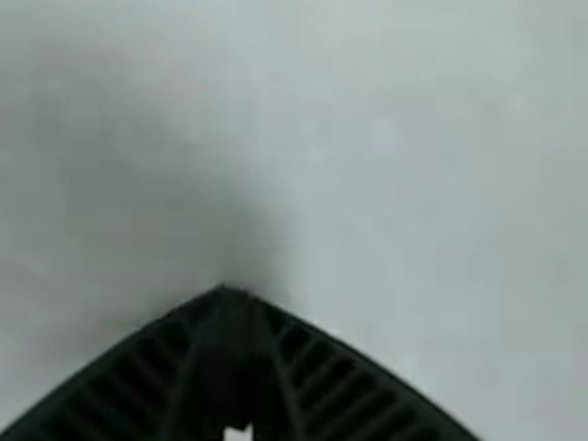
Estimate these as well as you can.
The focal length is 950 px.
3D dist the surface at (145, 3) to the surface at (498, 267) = 5 cm
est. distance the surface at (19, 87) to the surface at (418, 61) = 5 cm
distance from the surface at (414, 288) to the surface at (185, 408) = 3 cm
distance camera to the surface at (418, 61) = 11 cm
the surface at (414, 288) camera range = 12 cm
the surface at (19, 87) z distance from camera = 11 cm
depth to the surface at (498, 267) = 12 cm
